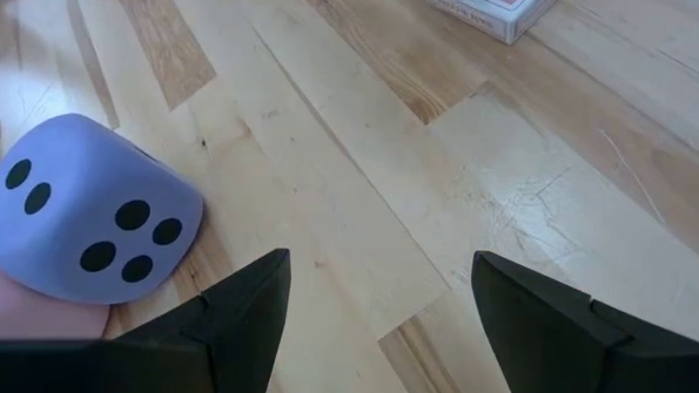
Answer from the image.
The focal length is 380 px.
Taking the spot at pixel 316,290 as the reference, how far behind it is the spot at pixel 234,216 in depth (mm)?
My estimate is 35 millimetres.
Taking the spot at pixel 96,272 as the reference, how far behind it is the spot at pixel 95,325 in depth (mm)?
My estimate is 32 millimetres.
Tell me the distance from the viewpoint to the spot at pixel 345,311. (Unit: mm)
Somewhere near 192 millimetres.
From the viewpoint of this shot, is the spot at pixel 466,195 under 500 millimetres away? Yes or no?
Yes
